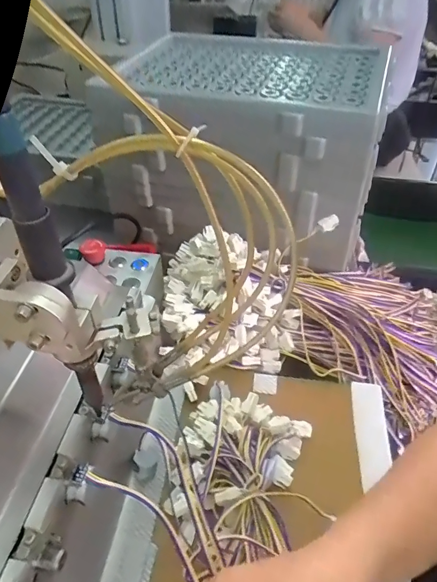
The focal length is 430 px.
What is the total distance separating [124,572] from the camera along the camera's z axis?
37.5 centimetres

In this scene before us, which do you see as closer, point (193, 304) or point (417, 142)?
point (193, 304)

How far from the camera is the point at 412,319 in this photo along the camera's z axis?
24.45 inches

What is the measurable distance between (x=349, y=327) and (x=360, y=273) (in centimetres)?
15.5

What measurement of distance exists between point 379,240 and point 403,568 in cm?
124.1

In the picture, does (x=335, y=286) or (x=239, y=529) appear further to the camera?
(x=335, y=286)

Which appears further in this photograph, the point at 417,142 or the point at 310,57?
the point at 417,142

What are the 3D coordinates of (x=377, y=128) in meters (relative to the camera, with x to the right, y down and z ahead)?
(0.199, -0.204, 0.537)

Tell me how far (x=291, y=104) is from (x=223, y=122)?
94 mm

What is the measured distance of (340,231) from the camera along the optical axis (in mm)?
652

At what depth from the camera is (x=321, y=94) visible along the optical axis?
57.1 centimetres

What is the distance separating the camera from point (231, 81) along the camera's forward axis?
2.033 ft

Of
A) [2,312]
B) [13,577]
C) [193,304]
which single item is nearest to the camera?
[2,312]

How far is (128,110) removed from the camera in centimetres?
58.8

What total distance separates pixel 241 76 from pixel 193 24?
27.83 inches

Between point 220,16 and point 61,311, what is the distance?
1.16 metres

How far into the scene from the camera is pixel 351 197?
0.61 meters

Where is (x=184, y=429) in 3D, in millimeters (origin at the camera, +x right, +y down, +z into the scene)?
(-35, 143, 443)

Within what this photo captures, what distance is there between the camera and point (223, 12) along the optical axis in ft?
3.66

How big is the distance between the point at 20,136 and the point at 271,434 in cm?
90.7

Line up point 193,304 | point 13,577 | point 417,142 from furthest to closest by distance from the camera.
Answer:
1. point 417,142
2. point 193,304
3. point 13,577

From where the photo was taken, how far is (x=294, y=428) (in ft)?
1.49

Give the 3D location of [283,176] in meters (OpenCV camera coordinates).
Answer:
(0.089, -0.157, 0.587)
